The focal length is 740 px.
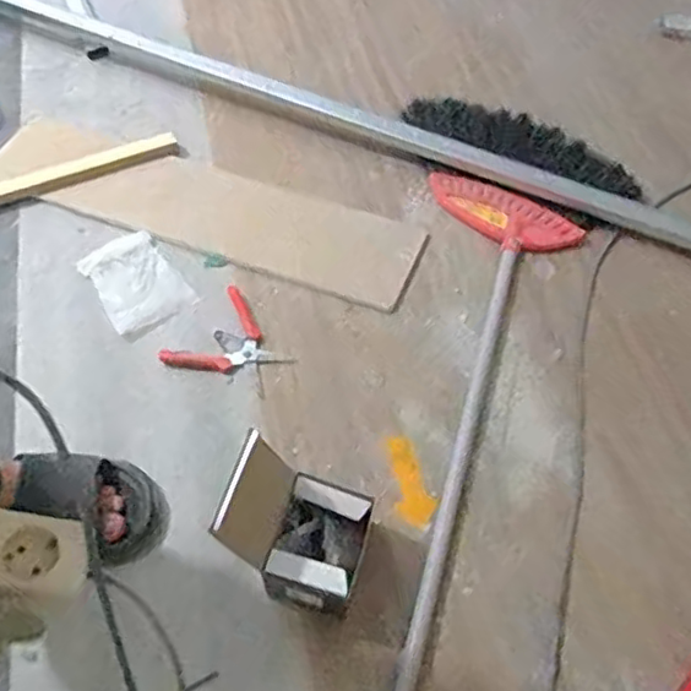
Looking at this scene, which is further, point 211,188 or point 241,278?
point 211,188

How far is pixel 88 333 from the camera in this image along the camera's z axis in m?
1.014

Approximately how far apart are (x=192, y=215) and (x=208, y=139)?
0.217 metres

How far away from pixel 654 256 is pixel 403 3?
32.34 inches

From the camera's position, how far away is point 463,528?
848mm

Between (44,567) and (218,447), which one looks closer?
(44,567)

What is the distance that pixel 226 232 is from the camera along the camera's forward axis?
1.112 meters

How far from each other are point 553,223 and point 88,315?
0.679m

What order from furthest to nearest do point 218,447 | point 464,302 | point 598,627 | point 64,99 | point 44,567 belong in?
point 64,99, point 464,302, point 218,447, point 598,627, point 44,567

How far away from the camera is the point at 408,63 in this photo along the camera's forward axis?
1.382 metres

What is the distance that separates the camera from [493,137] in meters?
1.172

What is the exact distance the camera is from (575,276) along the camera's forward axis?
3.444 feet

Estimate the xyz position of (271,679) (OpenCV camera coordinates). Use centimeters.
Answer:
(-7.8, 35.0, 77.1)

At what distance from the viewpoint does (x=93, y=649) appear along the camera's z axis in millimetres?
742

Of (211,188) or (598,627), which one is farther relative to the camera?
(211,188)

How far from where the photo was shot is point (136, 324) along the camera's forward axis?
101.5 cm

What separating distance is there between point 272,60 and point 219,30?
0.163 metres

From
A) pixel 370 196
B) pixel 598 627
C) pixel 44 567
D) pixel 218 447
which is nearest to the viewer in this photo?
pixel 44 567

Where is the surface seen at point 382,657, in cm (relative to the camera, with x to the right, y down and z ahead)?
(4.0, 33.0, 78.0)

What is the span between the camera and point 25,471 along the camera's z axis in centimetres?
85.3

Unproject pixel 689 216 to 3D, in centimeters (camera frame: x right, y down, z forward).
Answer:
(52.0, -19.6, 111.4)

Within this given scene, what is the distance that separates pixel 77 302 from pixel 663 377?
811mm
